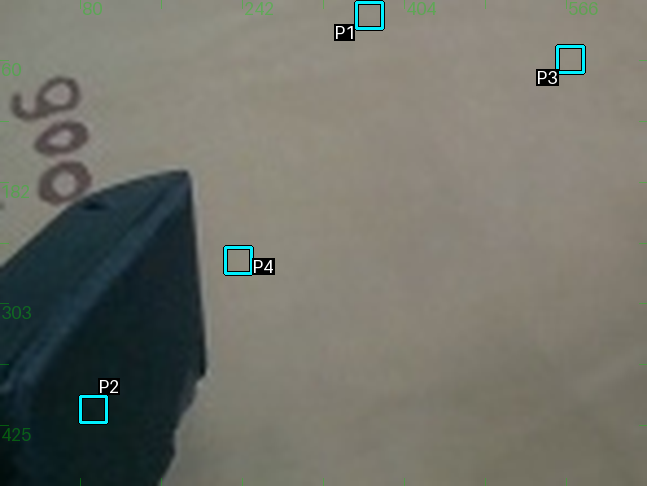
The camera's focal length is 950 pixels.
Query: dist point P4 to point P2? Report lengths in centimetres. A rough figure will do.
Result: 8 cm.
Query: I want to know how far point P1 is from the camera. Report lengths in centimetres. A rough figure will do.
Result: 18 cm.
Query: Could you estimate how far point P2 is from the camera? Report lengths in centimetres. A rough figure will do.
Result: 8 cm.
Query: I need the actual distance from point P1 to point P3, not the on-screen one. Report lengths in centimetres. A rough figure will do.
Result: 4 cm.
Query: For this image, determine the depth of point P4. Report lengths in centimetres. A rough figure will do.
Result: 16 cm.
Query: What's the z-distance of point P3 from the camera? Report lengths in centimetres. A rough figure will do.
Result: 17 cm.
